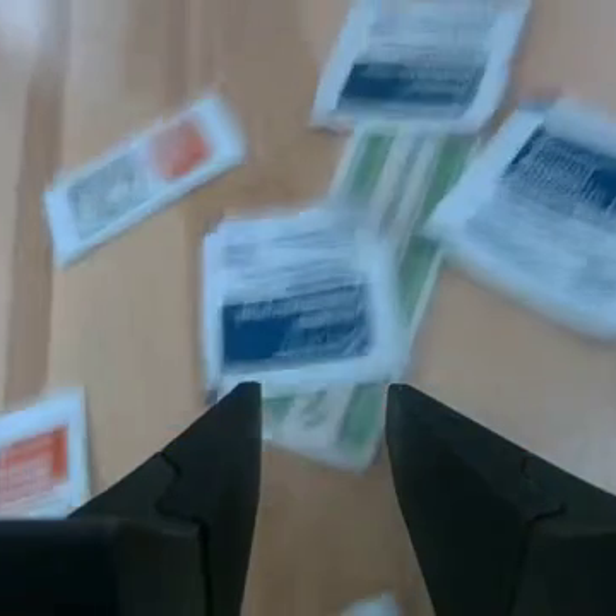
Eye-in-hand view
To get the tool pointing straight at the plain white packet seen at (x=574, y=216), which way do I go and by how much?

2.3 inches right and 1.2 inches up should do it.

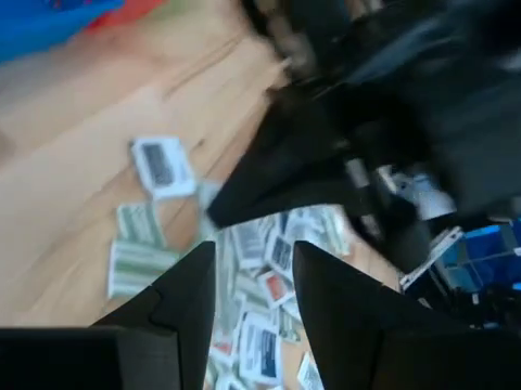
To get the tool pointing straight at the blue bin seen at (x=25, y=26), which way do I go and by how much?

4.3 inches left and 3.0 inches up should do it.

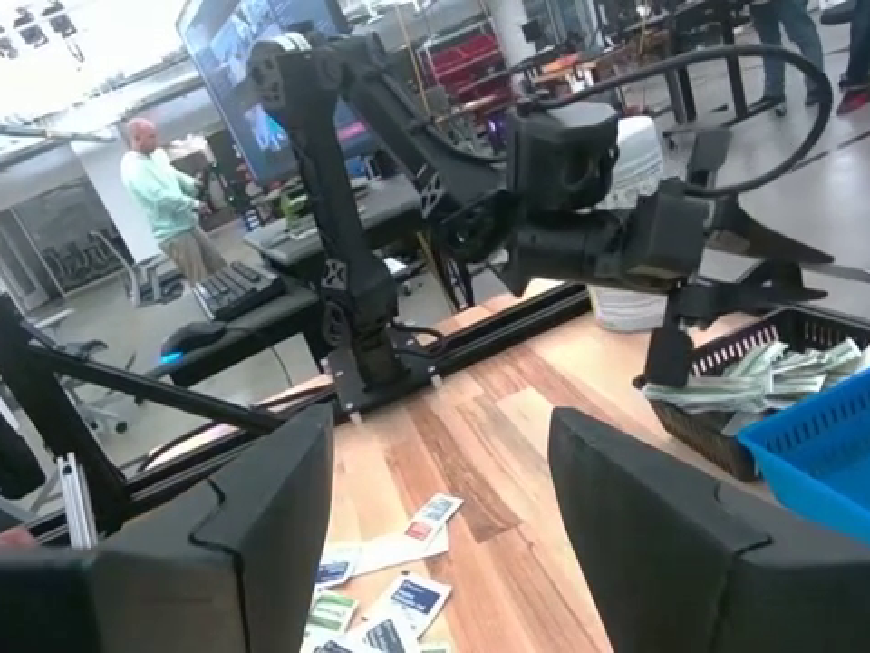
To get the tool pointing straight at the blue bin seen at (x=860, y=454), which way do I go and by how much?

11.9 inches right and 6.3 inches down should do it.

